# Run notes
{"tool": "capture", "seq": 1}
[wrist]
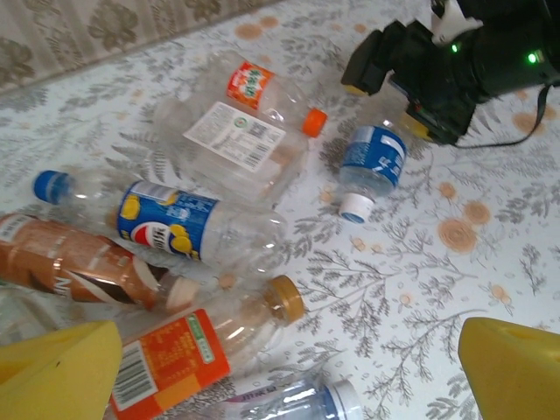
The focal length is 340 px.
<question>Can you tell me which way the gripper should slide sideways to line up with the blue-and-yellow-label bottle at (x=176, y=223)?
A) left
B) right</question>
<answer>A)</answer>
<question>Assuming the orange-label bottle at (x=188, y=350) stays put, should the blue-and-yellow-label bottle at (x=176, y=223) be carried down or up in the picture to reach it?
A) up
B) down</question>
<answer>B)</answer>
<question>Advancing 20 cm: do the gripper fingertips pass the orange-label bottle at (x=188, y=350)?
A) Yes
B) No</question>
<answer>A)</answer>
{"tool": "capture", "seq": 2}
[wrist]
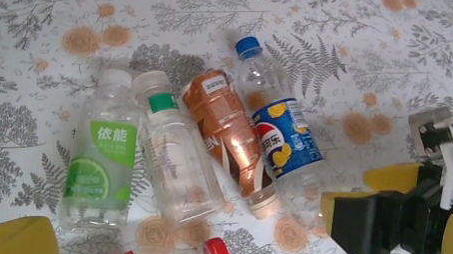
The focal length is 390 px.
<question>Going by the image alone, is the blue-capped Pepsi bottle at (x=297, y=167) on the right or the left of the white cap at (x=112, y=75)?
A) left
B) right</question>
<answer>B)</answer>
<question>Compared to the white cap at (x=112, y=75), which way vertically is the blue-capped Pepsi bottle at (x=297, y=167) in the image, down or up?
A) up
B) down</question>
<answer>B)</answer>
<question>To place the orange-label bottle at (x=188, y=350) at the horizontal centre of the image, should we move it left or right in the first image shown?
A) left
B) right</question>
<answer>B)</answer>
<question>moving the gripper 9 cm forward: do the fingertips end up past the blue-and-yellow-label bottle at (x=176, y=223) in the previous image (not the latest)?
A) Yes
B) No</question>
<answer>B)</answer>
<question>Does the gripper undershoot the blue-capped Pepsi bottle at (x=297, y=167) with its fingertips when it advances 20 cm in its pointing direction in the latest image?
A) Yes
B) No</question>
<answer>A)</answer>
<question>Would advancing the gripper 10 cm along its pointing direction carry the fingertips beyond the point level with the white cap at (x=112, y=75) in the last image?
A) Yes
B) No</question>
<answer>B)</answer>
